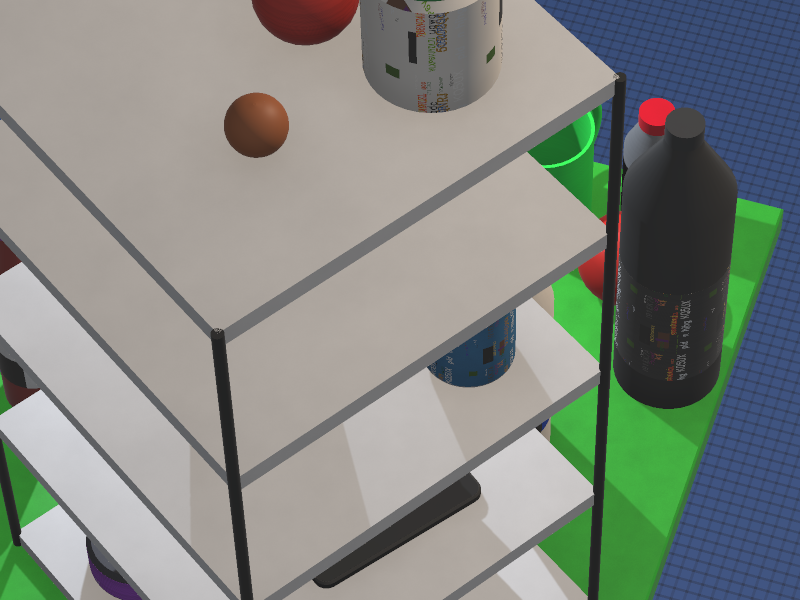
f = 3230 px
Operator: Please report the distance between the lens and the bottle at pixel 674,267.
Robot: 2.49 meters
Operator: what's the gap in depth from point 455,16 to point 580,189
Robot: 0.77 meters
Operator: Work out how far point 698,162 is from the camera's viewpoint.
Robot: 2.43 meters
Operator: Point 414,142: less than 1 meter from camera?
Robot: no
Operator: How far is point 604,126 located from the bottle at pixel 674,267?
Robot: 1.32 meters
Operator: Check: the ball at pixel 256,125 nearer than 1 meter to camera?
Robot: no
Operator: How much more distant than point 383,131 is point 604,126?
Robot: 1.81 meters
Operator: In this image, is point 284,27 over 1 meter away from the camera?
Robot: yes
